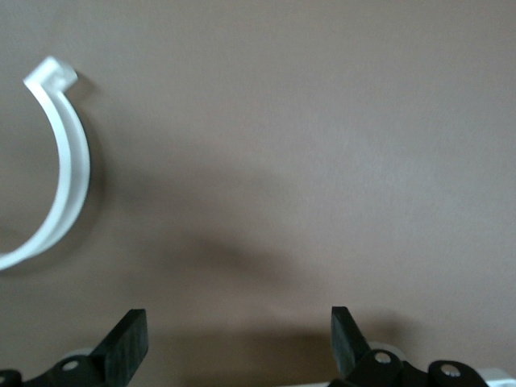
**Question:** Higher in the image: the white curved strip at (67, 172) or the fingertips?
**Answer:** the white curved strip at (67, 172)

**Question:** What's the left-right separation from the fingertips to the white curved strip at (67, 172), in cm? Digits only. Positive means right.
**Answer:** -12.0

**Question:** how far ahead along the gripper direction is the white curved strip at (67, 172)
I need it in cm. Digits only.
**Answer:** 5.2

